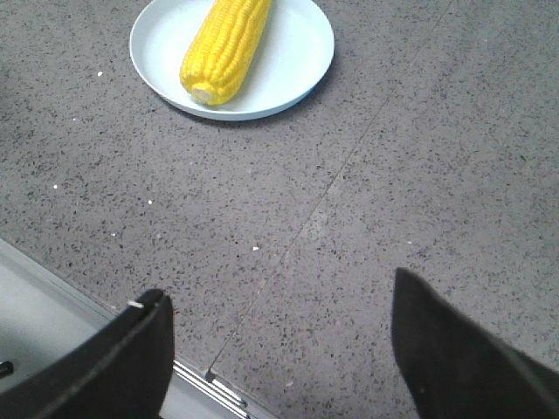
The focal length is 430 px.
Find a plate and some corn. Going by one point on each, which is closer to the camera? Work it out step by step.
Plate: pixel (293, 56), depth ~ 40.8 cm
Corn: pixel (218, 58), depth ~ 34.3 cm
Depths: 34.3 < 40.8
Answer: corn
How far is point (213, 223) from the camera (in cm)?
31.7
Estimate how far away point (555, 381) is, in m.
0.069
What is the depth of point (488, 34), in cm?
44.0
